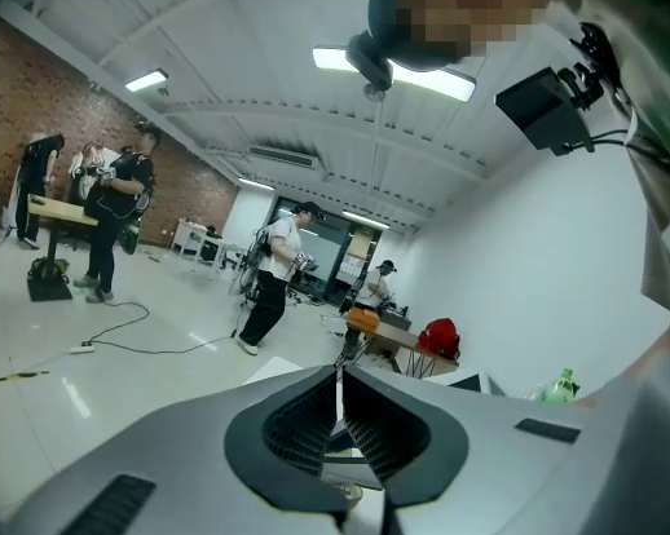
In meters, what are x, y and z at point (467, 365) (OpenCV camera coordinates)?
(0.994, 0.730, 1.205)

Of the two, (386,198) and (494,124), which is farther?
(386,198)

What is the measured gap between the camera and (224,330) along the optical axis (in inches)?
76.26

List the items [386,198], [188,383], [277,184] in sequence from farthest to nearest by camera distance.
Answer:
[277,184] → [386,198] → [188,383]

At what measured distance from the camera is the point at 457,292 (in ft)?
5.985

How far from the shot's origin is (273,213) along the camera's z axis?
4.575m

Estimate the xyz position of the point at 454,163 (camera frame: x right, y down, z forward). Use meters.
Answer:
(1.409, -1.246, 1.958)

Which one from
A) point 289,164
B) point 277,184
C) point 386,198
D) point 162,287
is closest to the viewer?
point 162,287

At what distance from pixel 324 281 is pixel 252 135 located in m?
3.445

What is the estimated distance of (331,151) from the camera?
3.054 meters

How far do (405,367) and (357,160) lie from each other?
3228mm

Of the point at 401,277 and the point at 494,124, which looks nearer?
the point at 494,124

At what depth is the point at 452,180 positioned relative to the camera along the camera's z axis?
2.496 m

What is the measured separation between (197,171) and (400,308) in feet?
18.497

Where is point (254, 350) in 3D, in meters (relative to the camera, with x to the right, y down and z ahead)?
(-0.788, 0.808, 1.737)

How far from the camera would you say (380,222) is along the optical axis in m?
4.385

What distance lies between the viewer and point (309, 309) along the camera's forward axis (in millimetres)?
4059

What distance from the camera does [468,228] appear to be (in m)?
2.054

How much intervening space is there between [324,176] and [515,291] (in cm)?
368.7

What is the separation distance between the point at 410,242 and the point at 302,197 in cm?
282.7

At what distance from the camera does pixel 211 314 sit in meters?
2.126

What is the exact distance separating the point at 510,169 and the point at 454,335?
1.719 metres
